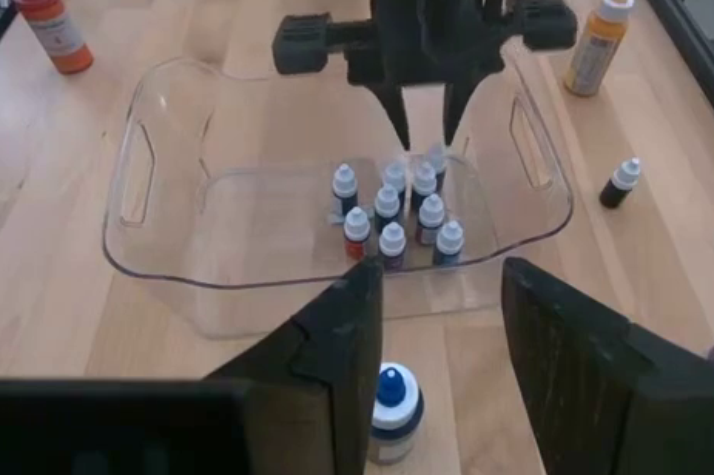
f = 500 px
Is the gripper to the left of the tray at column 178, row 262 in the image?
a) Yes
b) No
=> b)
How far off is the tray at column 178, row 262 from whoever took this picture?
a) 36.8 cm
b) 26.2 cm
c) 18.6 cm
=> a)
